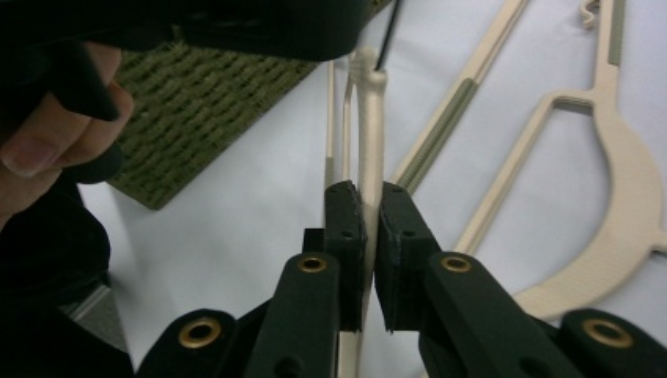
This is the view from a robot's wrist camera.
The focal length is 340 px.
Prompt: Depth reading at point (x=194, y=81)? Tell me briefly.
Response: Roughly 26.9 cm from the viewpoint.

Prompt: What is the distance between point (x=194, y=81) and point (x=390, y=266), measured point to point? Tell me briefly.
Response: Roughly 24.7 cm.

Prompt: What's the z-distance of point (x=390, y=266) from the camera? Tell me briefly.
Response: Estimated at 8.1 cm.

Prompt: Measure point (x=494, y=254) to point (x=582, y=199), straight line. Tell me briefly.
Response: 5.3 cm

